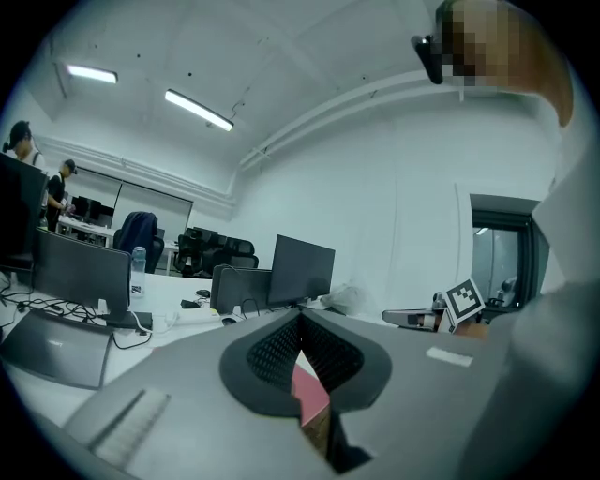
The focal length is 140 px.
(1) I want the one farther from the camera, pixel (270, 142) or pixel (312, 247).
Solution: Pixel (270, 142)
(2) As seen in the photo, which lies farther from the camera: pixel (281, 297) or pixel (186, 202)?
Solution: Pixel (186, 202)
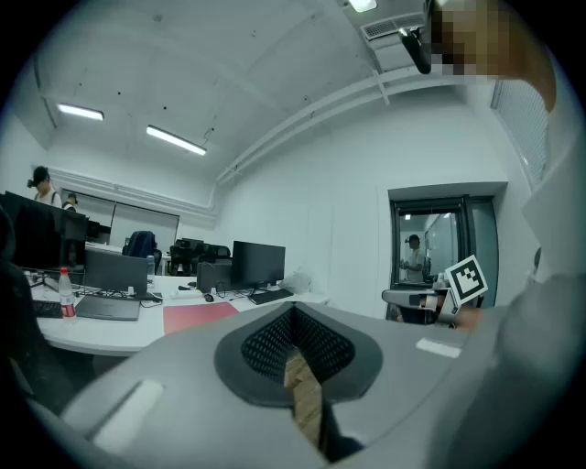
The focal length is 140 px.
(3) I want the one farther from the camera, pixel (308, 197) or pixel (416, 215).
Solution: Pixel (308, 197)
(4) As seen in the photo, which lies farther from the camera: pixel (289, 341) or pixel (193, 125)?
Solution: Pixel (193, 125)
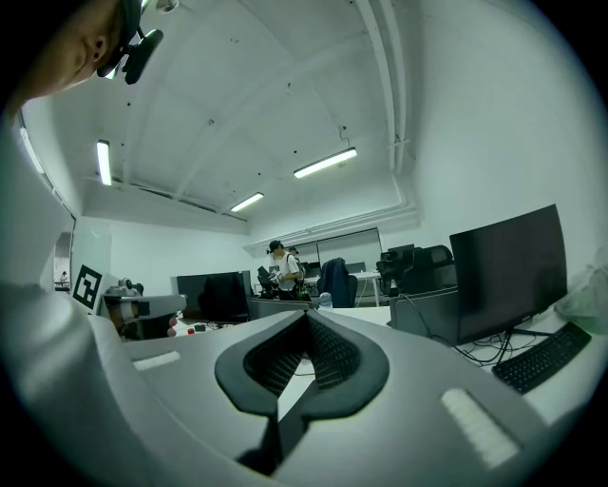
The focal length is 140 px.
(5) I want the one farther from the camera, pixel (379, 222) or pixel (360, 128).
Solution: Pixel (379, 222)
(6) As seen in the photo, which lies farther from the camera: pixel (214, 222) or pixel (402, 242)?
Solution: Pixel (214, 222)
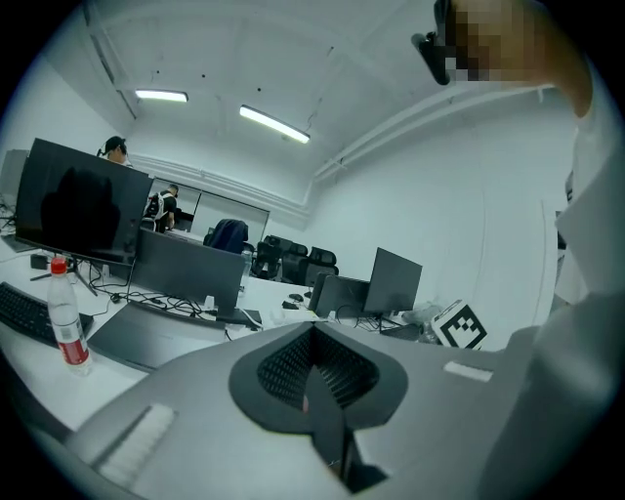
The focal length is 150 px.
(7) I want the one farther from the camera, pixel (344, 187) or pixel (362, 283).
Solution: Pixel (344, 187)
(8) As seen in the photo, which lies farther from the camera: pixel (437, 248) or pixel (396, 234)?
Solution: Pixel (396, 234)
